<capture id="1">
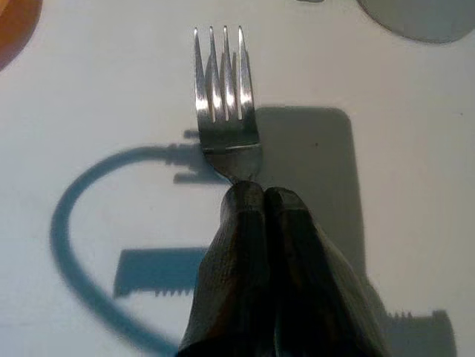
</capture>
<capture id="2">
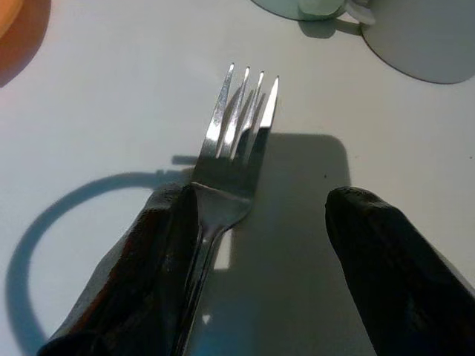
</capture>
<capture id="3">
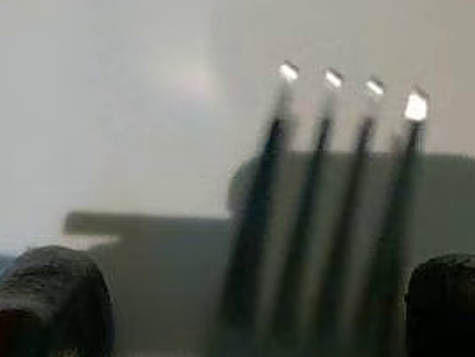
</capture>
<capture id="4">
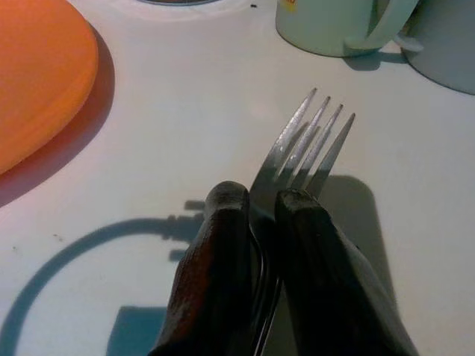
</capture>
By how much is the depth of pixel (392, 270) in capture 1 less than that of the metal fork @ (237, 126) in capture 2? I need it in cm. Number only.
2.2
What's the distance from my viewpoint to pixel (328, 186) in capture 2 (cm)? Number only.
12.8
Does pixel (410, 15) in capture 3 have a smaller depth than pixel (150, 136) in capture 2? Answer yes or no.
no
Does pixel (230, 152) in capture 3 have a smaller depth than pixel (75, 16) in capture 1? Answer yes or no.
yes
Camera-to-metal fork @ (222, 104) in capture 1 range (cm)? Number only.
13.7
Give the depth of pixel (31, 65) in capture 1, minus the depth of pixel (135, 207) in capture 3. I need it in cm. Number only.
2.0
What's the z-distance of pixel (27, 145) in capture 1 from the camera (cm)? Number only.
12.0
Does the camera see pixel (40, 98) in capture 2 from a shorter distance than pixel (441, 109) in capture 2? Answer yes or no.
yes
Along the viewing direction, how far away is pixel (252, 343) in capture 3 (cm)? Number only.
10.6
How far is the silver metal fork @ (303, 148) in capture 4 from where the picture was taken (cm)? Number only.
13.6
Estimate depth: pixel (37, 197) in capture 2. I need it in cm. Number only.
10.8
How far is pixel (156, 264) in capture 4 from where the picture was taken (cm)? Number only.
10.3
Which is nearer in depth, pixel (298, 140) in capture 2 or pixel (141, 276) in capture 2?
pixel (141, 276) in capture 2
